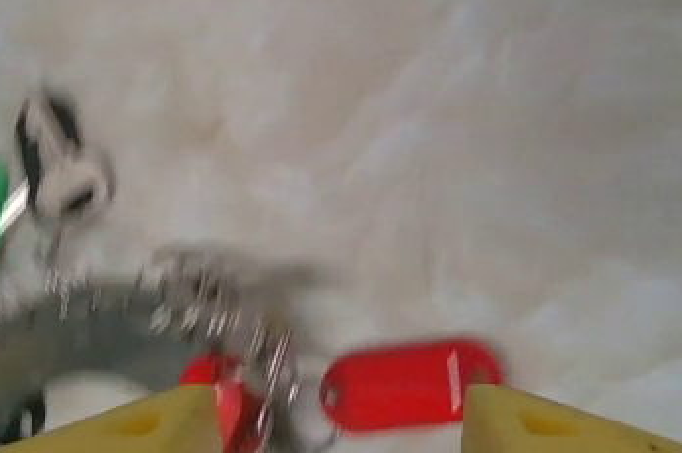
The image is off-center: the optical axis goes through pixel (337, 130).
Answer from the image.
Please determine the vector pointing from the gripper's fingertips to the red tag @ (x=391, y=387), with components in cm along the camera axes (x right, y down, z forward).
(1.4, 3.3, 11.2)
